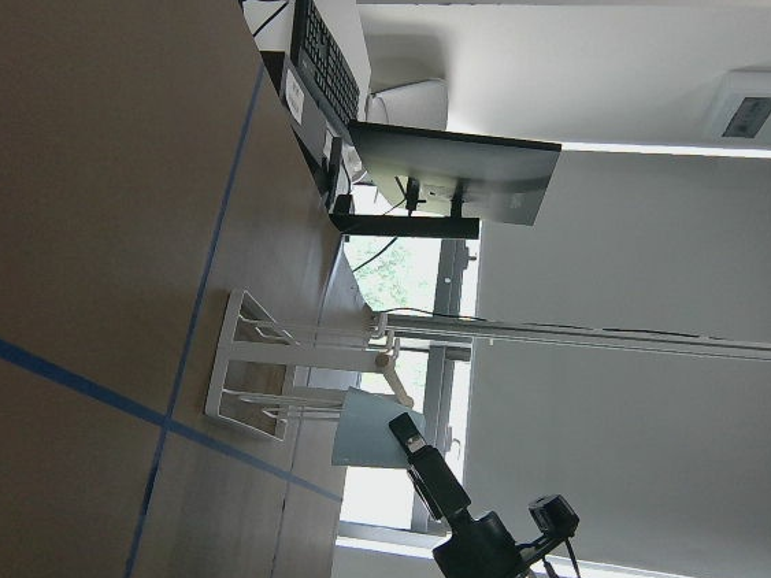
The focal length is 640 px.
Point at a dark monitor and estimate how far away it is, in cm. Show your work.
Location: (488, 178)
Opposite edges: (363, 164), (547, 185)
Size in the image = √((547 − 363)² + (185 − 164)²) = 185 px
Physical size ≈ 31.2 cm
Distance from the camera = focal length × physical size / size in the image = 640 × 31.2 / 185 = 107.9 cm
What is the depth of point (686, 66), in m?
2.297
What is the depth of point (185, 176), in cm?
54.7
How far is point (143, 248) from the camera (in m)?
0.491
